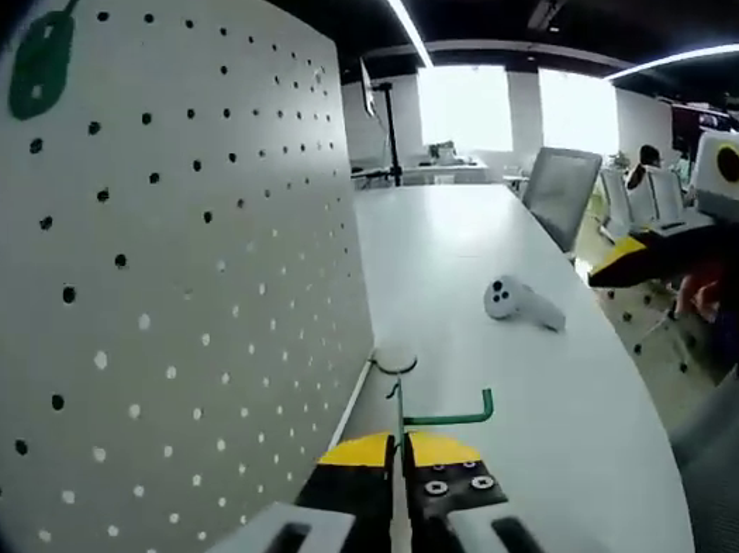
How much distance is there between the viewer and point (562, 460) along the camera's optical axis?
0.19 metres

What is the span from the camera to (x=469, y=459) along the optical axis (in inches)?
2.84

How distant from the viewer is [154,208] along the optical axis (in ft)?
0.32

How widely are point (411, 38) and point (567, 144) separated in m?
3.54

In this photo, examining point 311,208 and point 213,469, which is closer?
point 213,469

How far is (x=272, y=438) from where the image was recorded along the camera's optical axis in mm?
169

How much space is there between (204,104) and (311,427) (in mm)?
236

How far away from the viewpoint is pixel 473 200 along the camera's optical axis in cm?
121.9

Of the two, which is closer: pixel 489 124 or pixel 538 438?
pixel 538 438

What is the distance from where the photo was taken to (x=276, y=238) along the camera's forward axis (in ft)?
0.60

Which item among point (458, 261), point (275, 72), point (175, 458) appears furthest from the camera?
point (458, 261)

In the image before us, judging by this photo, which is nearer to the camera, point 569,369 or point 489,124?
point 569,369

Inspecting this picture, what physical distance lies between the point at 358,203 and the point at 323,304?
1.24m

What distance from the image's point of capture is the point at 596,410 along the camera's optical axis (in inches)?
8.79

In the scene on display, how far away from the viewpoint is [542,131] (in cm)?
445.5

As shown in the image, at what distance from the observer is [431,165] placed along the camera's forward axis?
358.4 centimetres

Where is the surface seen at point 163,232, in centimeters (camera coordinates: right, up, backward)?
(-8.6, 1.9, -10.2)

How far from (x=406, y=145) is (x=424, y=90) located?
1162 mm

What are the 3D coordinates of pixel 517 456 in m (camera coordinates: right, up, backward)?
(0.131, -0.162, -0.208)

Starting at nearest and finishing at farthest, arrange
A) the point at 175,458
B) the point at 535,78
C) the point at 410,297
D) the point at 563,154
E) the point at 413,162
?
the point at 175,458, the point at 410,297, the point at 563,154, the point at 413,162, the point at 535,78

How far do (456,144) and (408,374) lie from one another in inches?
217.21

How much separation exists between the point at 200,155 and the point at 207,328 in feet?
0.27

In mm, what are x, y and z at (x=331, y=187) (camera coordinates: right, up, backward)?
(-34, 79, -255)
